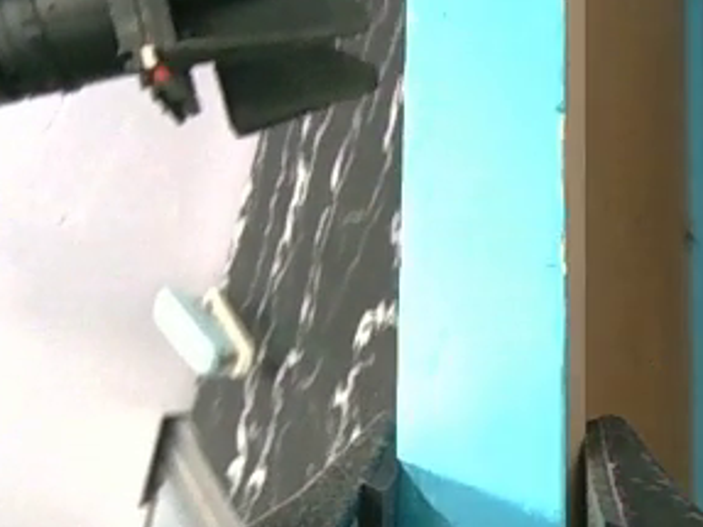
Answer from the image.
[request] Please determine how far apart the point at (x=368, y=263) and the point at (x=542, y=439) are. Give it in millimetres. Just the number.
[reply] 593
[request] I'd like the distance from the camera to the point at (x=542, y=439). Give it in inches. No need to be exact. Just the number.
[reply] 5
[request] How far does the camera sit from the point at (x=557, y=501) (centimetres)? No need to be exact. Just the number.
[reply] 11
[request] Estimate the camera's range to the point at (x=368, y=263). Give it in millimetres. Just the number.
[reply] 707
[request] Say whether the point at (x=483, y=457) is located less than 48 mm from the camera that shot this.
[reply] nope
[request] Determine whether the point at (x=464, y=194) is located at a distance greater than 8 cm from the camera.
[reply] yep
